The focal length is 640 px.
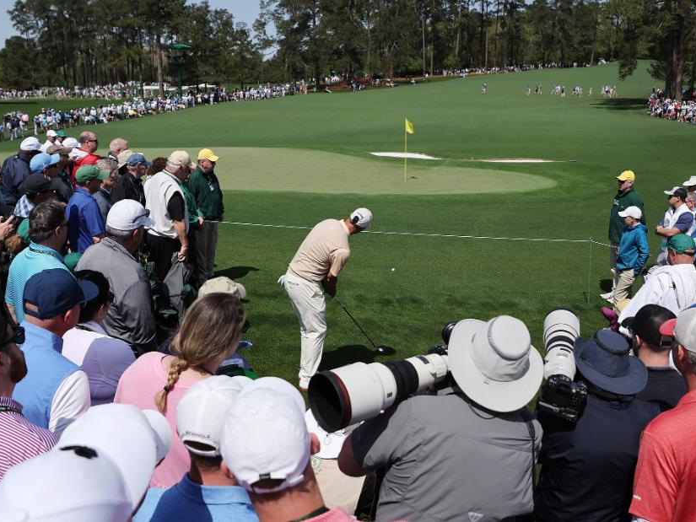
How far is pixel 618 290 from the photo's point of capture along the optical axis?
1007cm

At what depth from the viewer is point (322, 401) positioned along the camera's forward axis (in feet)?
9.83

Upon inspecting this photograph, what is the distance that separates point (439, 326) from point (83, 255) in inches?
193

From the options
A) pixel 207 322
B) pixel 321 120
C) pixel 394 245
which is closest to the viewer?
pixel 207 322

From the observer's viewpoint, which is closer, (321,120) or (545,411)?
(545,411)

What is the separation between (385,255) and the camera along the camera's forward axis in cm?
1281

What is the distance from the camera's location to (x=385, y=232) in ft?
47.0

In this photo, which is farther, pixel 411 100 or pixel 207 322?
pixel 411 100

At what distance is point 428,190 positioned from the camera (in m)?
20.7

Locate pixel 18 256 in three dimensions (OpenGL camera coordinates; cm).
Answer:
(-289, 4, -577)

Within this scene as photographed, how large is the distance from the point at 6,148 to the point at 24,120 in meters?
12.3

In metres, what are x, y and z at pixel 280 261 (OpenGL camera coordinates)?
(-1.28, -0.02, -12.26)

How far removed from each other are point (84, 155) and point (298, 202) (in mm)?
7595

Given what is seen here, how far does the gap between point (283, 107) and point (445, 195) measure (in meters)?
42.9

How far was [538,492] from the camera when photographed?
3730mm

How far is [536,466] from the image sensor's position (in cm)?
554

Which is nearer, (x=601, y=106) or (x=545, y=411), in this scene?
(x=545, y=411)

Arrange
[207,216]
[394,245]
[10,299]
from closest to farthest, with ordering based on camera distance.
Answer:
1. [10,299]
2. [207,216]
3. [394,245]

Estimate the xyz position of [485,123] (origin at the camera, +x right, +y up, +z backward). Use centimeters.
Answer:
(991, 990, -4597)

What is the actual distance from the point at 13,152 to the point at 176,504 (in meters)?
36.8

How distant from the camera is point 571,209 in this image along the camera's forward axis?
1787 centimetres

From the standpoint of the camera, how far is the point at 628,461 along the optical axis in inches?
133

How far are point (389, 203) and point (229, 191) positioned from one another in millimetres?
5475
